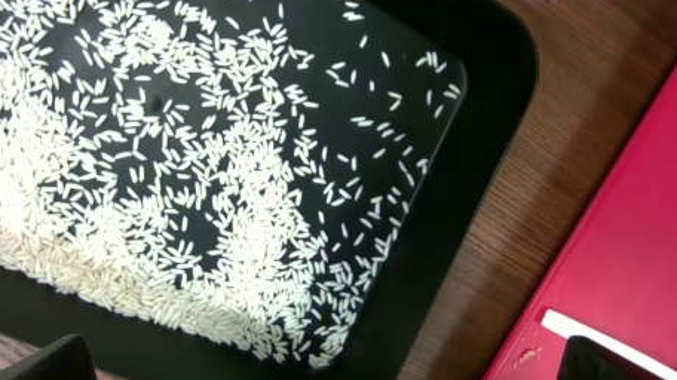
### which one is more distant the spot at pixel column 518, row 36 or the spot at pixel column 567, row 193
the spot at pixel column 567, row 193

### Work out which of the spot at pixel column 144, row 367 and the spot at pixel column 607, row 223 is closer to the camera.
the spot at pixel column 144, row 367

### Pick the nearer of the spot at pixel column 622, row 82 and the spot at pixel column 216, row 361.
the spot at pixel column 216, row 361

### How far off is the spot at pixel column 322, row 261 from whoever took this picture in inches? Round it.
9 inches

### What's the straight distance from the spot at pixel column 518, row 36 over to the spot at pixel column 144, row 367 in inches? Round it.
8 inches

